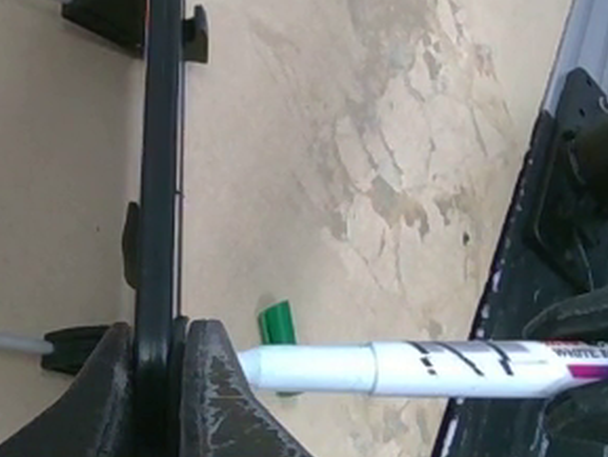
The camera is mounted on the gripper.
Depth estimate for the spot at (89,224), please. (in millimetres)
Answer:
364 millimetres
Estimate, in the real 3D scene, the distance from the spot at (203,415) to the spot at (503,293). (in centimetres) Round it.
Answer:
46 centimetres
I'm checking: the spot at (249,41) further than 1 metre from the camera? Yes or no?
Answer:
no
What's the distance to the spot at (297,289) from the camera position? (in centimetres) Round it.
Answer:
43 centimetres
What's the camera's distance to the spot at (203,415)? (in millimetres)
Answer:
105 millimetres
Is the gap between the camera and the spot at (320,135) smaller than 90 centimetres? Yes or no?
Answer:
yes
